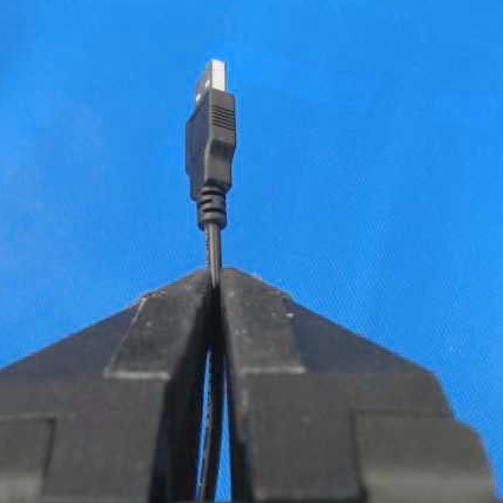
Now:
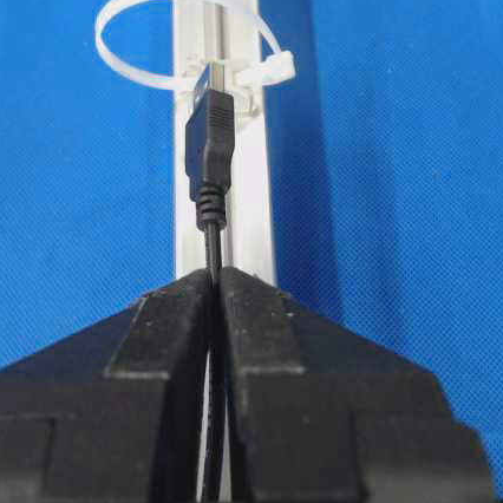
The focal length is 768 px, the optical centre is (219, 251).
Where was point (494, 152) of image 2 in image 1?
out of view
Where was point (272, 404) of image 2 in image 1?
on the gripper
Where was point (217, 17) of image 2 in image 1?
out of view
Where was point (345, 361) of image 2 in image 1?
on the gripper
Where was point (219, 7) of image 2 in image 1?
out of view
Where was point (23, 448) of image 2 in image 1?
on the gripper
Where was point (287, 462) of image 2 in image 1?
on the gripper
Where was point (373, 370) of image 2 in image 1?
on the gripper
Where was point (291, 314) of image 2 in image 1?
on the gripper
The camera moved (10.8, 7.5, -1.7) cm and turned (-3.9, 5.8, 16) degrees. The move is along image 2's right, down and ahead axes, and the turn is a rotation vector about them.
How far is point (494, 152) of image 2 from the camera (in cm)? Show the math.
Same point in image 1: out of view, so can't triangulate
Estimated depth ~ 26.9 cm
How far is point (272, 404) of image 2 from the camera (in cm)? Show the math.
Same point in image 1: it moves with the camera, so can't triangulate
Estimated depth ~ 8.8 cm
